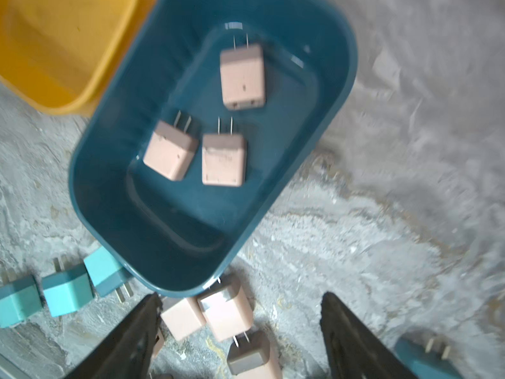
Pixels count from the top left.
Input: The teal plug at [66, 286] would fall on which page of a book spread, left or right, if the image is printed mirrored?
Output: right
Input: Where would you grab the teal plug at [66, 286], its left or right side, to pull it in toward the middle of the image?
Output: right
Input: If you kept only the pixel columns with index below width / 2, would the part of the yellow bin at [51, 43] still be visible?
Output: yes
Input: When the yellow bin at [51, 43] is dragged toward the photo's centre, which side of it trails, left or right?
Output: left
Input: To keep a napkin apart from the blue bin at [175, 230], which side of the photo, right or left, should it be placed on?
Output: right
